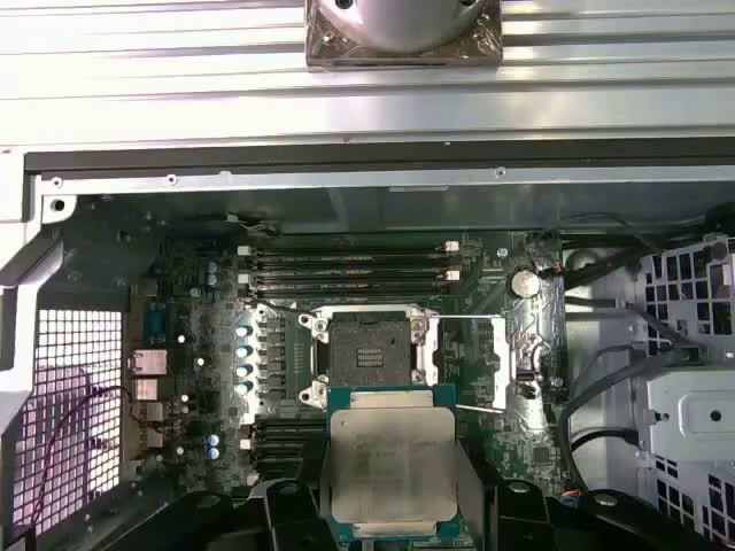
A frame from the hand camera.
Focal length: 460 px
pixel of the cpu	(392, 466)
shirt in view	nope
